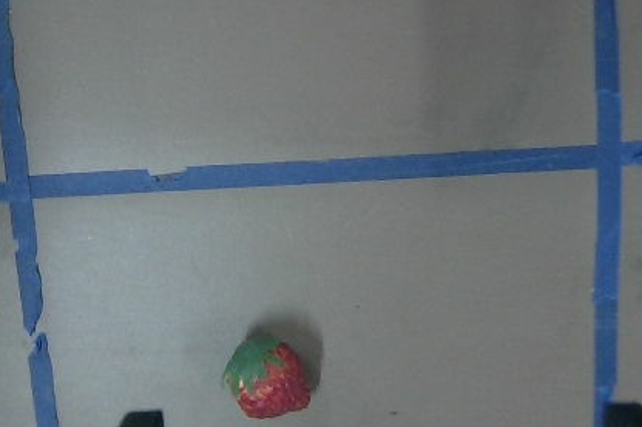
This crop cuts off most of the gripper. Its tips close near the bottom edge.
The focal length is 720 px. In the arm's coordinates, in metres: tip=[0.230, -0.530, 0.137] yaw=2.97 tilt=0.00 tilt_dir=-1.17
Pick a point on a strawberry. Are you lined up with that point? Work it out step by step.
Strawberry: at (266, 378)
Going straight down, the gripper lands at: (358, 268)
Gap right in the image ≈ -0.038 m
Gap up in the image ≈ -0.037 m
Image right, in the arm's axes = (cos(yaw), sin(yaw)) = (cos(2.97), sin(2.97)) = (-0.985, 0.171)
Image up, in the arm's axes = (-sin(yaw), cos(yaw)) = (-0.171, -0.985)
Move = gap right * image right + gap up * image up = -0.038 * (-0.985, 0.171) + (-0.037) * (-0.171, -0.985) = (0.044, 0.030) m
Goal = tip + move = (0.230, -0.530) + (0.044, 0.030) = (0.274, -0.500) m
Length of the move = sqrt(0.044^2 + 0.030^2) = 0.053 m
Lined up (within 0.02 m)? 0.053 >= 0.02, so no
